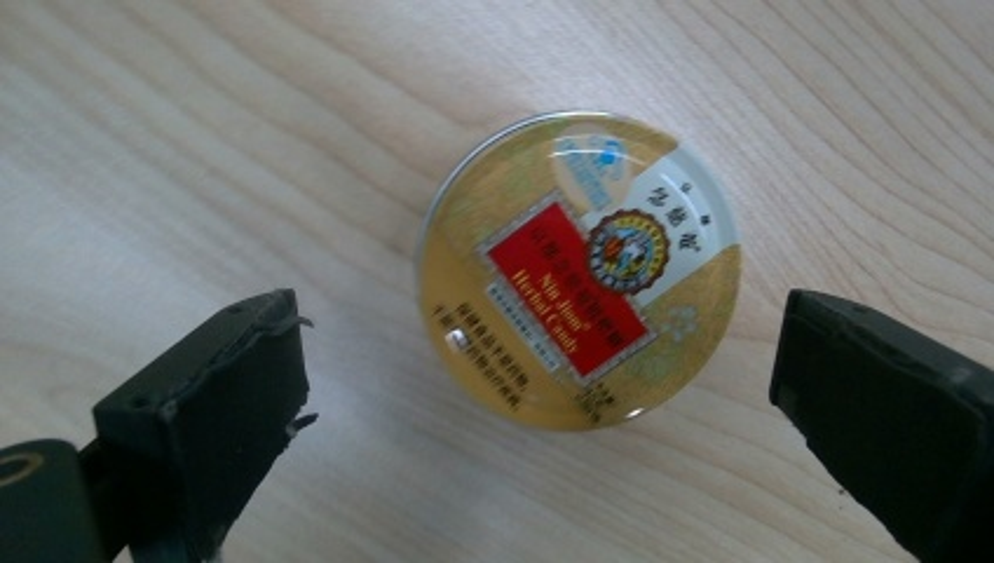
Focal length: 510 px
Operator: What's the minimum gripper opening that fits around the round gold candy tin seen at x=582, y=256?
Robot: Probably around 6.8cm.
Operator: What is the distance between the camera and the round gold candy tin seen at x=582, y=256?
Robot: Depth: 10.5cm.
